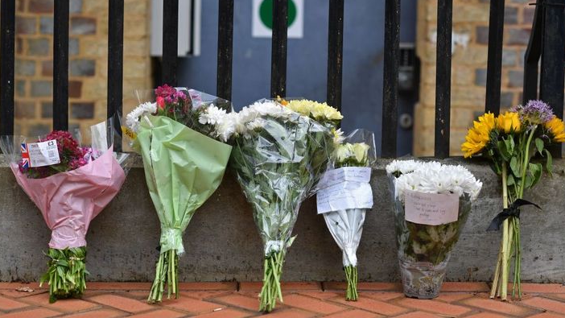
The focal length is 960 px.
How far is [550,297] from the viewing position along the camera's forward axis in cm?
384

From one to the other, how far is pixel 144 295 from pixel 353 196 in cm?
91

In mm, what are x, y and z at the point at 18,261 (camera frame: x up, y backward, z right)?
(-418, -3934, -1082)

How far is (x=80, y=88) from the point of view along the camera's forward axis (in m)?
6.57

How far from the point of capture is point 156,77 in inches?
266

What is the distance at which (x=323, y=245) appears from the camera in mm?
3988

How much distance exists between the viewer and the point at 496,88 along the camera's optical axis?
13.5ft

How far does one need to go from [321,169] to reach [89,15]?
10.5 feet

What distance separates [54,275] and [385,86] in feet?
5.21

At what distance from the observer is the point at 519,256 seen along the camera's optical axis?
151 inches

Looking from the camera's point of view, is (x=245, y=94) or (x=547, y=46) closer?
(x=547, y=46)

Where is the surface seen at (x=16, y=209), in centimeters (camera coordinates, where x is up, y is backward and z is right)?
(-21, -392, -108)

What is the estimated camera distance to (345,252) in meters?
3.79

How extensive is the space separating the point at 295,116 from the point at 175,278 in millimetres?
775

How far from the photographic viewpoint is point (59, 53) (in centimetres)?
405

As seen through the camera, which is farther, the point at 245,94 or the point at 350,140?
the point at 245,94

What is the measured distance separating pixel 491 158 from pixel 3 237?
6.64 ft

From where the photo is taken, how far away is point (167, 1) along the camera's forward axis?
4.06 m

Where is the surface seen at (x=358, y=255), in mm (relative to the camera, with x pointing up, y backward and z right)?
(-402, -4006, 317)

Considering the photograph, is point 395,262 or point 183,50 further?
point 183,50

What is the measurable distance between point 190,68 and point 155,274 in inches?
129
